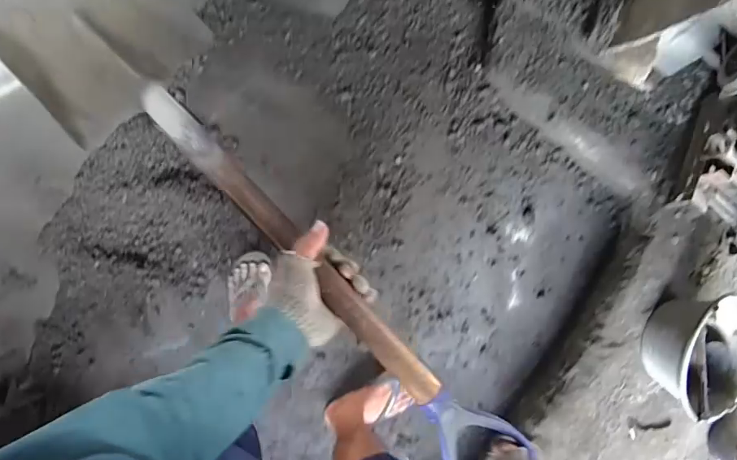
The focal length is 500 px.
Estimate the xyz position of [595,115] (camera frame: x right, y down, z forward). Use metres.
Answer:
(0.564, -0.294, 1.136)

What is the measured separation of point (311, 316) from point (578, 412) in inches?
31.02

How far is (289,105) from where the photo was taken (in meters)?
1.261

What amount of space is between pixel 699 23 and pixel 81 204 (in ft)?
5.045

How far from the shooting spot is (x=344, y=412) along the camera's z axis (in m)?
1.125

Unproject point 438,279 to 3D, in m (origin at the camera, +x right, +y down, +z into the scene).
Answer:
(0.177, 0.123, 1.246)

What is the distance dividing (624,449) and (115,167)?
146.5cm

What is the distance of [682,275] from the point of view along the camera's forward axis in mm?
1047

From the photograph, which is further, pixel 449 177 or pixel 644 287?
pixel 449 177

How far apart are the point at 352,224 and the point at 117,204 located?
0.622m

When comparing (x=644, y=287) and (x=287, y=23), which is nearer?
(x=644, y=287)

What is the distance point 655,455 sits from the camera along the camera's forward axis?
103.6 cm

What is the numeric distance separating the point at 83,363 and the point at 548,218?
1.376 meters

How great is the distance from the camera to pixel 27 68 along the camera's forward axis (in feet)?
1.726

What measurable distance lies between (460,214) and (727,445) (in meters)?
0.967

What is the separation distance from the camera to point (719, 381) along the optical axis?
2.997 ft

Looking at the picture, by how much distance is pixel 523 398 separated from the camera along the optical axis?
3.964ft

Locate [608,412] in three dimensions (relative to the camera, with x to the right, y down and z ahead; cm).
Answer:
(57.5, 40.6, 102.2)

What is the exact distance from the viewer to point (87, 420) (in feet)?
0.959

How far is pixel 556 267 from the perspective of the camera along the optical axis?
1.230 metres
